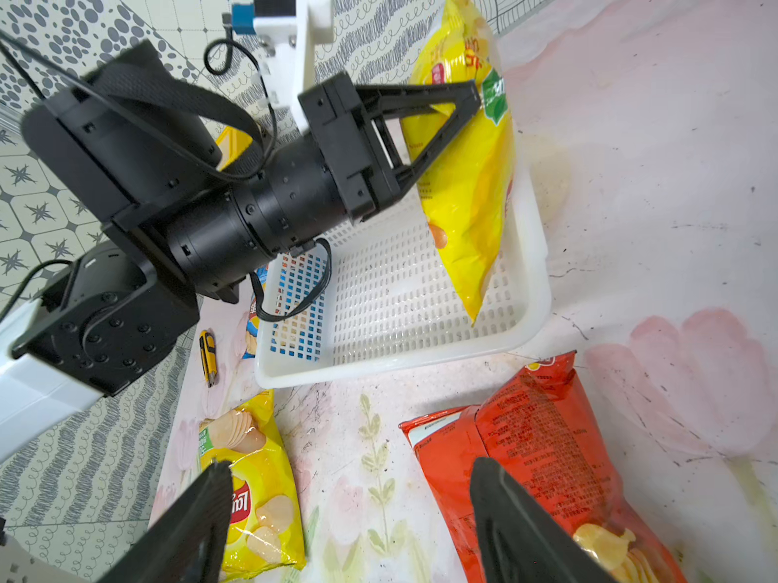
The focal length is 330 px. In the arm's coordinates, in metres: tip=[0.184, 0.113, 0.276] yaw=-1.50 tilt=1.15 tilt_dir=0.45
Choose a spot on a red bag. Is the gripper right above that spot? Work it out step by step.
Red bag: pixel (539, 435)
Spot straight below the gripper: (533, 495)
Gap right in the image: about 0.012 m
Gap up in the image: about 0.034 m
Image right, in the arm's axes = (cos(yaw), sin(yaw)) = (cos(-1.50), sin(-1.50)) = (0.071, -0.997)
Image up, in the arm's axes = (-sin(yaw), cos(yaw)) = (0.997, 0.071)
Move = gap right * image right + gap up * image up = 0.012 * (0.071, -0.997) + 0.034 * (0.997, 0.071) = (0.035, -0.010) m
Target = tip + move = (0.184, 0.113) + (0.035, -0.010) = (0.219, 0.103) m
Length of the move = sqrt(0.035^2 + (-0.010)^2) = 0.036 m
Lined up (within 0.02 m)? 0.036 >= 0.02, so no
